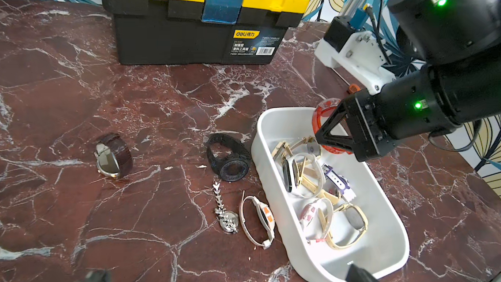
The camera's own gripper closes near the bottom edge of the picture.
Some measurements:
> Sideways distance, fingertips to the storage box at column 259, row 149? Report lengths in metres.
Right 0.047 metres.
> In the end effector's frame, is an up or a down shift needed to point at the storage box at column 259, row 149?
Down.
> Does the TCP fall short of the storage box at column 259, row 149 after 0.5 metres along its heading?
No.
